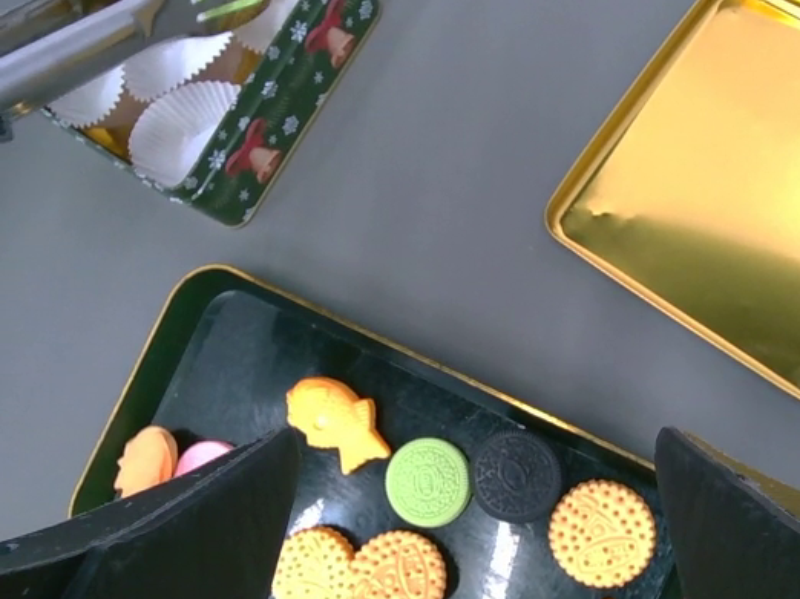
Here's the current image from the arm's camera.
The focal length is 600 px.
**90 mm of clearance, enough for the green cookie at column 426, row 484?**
yes

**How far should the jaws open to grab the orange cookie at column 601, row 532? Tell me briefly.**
I'd estimate 48 mm.

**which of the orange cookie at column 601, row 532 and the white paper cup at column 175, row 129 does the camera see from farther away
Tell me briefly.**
The white paper cup.

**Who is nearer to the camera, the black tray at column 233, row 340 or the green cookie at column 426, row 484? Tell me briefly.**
Pretty sure it's the green cookie.

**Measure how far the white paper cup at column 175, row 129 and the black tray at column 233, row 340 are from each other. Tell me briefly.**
Close to 127 mm.

